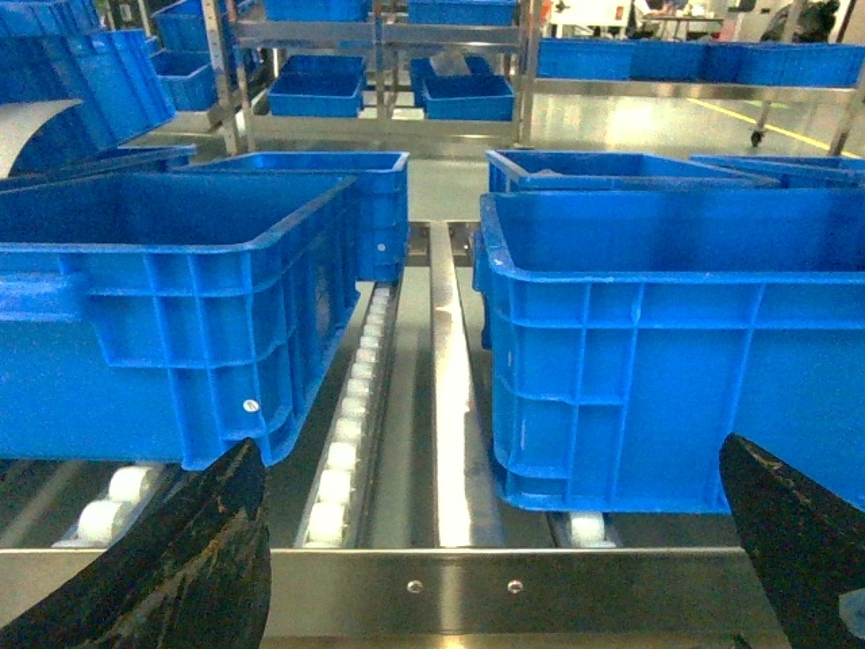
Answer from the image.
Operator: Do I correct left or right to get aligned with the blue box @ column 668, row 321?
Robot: right
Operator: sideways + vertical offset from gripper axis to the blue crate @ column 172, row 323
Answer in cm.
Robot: 17.7cm left / 9.6cm down
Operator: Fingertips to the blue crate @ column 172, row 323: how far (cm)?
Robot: around 29.9cm
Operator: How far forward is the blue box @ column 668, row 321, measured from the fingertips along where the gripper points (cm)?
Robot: around 18.5cm
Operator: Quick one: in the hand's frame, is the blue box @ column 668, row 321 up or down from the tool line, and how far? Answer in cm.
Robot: 7.4cm down
